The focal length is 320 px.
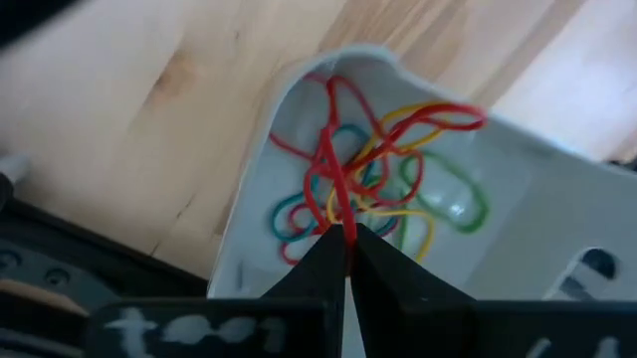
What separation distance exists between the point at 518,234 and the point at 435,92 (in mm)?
113

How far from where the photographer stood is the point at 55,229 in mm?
153

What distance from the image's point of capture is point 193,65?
14.5cm

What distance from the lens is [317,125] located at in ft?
0.54

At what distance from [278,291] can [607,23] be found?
0.24 m

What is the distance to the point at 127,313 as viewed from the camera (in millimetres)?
34

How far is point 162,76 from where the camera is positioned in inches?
5.66

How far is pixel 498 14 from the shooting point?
6.51 inches

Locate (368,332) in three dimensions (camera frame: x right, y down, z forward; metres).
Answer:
(0.012, 0.038, 0.081)

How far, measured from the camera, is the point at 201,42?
0.465 ft

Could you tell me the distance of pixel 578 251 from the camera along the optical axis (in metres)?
0.17

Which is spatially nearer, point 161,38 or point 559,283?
point 161,38

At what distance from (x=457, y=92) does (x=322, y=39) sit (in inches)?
3.24

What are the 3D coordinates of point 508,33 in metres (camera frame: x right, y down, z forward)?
(0.100, -0.080, 0.171)

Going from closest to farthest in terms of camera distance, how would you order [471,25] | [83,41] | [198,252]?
[83,41] → [471,25] → [198,252]

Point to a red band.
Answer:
(333,149)

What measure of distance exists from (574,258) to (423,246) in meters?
0.08

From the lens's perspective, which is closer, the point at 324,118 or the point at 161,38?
the point at 161,38
